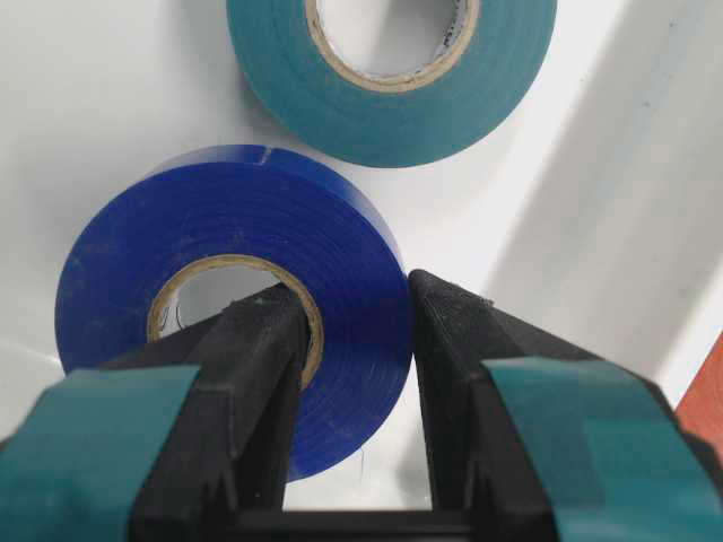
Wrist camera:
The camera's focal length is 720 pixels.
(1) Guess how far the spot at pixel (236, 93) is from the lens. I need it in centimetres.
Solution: ~17.8 cm
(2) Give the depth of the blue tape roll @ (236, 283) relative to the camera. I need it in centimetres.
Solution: ~18.4 cm
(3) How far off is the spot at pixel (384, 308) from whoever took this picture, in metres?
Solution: ~0.139 m
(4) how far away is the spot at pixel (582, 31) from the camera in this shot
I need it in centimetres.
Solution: ~17.5 cm
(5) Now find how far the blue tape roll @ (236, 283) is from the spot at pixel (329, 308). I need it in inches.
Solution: ~2.1 in
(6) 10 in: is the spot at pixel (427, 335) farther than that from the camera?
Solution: No
